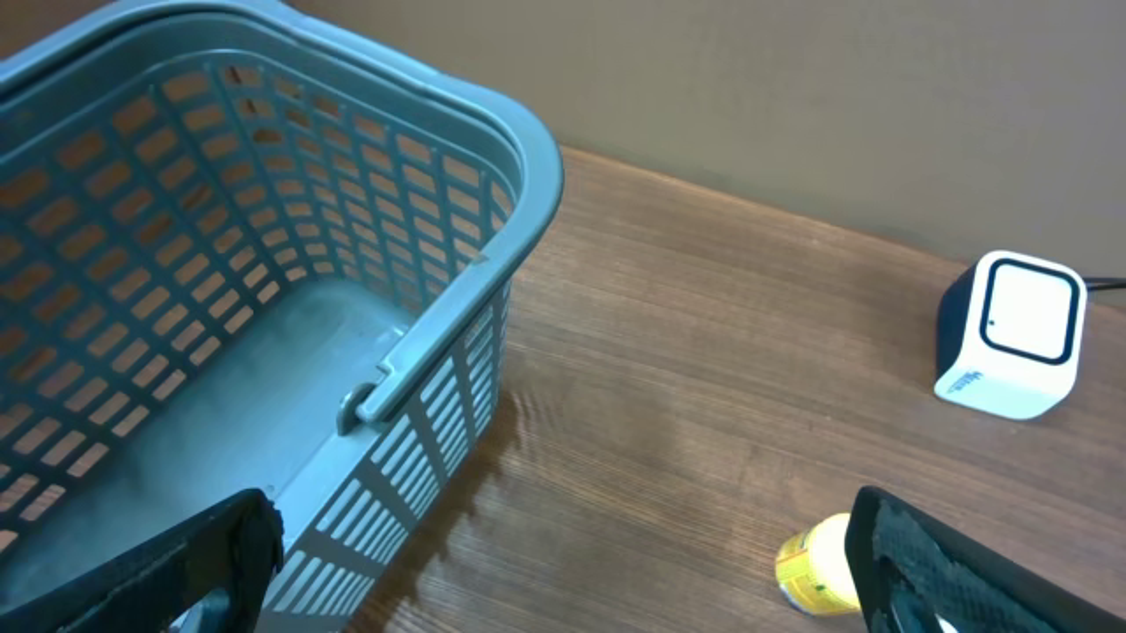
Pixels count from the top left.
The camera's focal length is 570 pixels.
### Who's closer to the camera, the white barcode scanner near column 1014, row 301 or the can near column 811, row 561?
The can sits closer.

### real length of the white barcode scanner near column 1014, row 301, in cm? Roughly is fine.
It comes to about 14 centimetres.

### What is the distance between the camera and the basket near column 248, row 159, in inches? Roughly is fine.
It's about 16 inches away.

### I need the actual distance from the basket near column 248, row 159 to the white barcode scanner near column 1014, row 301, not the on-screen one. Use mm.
They're about 627 millimetres apart.

